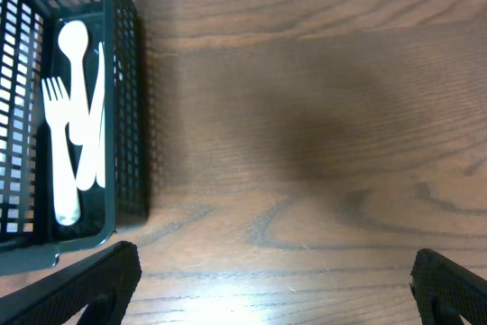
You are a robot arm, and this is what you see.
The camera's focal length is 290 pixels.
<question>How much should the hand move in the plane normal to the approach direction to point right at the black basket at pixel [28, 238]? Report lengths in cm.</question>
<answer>left: 22.7 centimetres, down: 10.5 centimetres</answer>
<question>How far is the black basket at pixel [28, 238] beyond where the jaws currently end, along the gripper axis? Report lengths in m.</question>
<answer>0.140 metres</answer>
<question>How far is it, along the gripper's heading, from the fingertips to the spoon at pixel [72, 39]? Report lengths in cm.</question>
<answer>29.1 centimetres</answer>
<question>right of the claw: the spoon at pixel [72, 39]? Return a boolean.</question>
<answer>false</answer>
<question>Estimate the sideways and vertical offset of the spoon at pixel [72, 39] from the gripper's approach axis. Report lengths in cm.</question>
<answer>left: 23.5 centimetres, up: 6.0 centimetres</answer>
